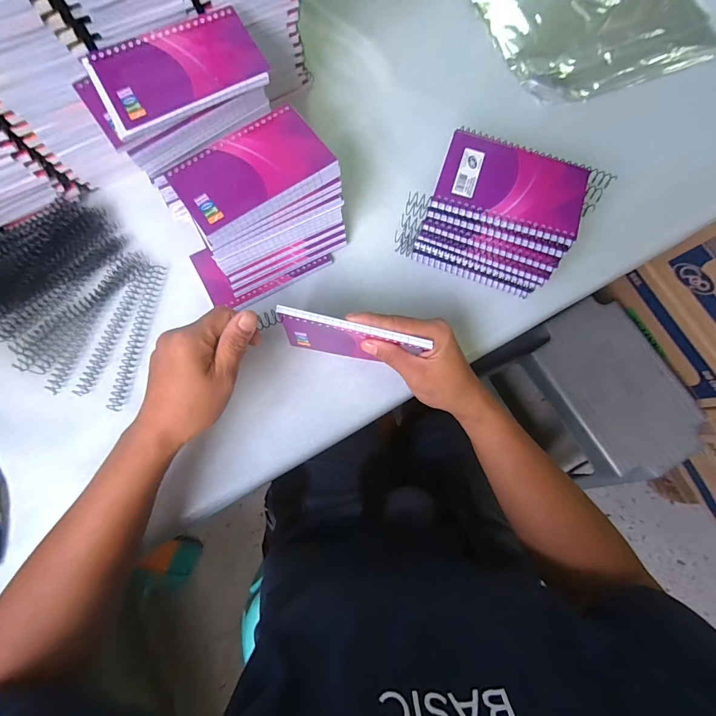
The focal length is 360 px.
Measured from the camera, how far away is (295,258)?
14.76 inches

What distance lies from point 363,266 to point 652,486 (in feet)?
4.00

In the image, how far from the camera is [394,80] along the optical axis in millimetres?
458

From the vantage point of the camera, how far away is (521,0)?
0.46m

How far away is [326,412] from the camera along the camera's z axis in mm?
356

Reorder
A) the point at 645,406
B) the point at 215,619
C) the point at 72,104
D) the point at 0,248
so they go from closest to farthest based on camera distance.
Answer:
the point at 72,104
the point at 0,248
the point at 645,406
the point at 215,619

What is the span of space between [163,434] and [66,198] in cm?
31.0

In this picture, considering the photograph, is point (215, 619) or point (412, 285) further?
point (215, 619)

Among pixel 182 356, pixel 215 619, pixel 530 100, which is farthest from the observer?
pixel 215 619

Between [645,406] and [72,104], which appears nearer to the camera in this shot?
[72,104]

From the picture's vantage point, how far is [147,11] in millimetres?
297

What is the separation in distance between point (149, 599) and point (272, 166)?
1194mm

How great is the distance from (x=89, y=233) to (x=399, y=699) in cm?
47.9

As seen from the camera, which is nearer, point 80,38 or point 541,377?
point 80,38

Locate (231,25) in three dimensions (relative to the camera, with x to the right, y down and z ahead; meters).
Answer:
(-0.110, -0.290, 0.313)

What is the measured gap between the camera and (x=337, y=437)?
357 mm

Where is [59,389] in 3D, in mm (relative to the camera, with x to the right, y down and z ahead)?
(-295, 31, 354)

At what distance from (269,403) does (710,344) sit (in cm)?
87.9

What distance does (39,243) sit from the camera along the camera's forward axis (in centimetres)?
36.6

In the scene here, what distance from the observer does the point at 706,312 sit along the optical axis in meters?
0.70

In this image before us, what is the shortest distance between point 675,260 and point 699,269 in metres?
0.05

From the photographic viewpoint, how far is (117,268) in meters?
0.38

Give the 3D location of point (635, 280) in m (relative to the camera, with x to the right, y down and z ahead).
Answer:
(0.621, -0.174, 0.802)
